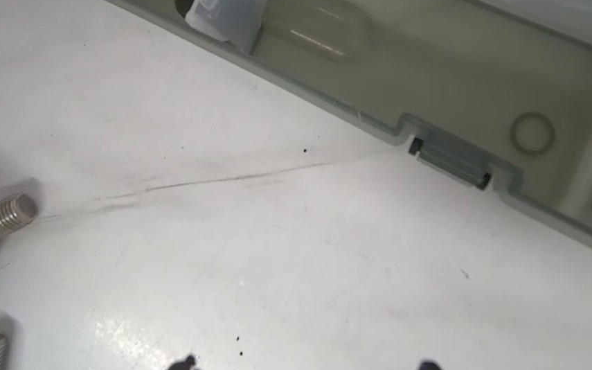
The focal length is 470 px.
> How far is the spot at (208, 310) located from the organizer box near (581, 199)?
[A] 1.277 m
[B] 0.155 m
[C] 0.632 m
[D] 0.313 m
[B] 0.155 m
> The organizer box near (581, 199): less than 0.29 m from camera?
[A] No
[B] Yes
[B] Yes
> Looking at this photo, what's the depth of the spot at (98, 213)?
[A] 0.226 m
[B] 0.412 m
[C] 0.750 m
[A] 0.226 m
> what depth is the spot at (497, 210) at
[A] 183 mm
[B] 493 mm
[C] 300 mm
[A] 183 mm
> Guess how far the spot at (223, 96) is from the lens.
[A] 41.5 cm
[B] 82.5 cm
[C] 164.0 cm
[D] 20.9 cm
[D] 20.9 cm
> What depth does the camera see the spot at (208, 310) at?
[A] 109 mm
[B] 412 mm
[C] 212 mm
[C] 212 mm
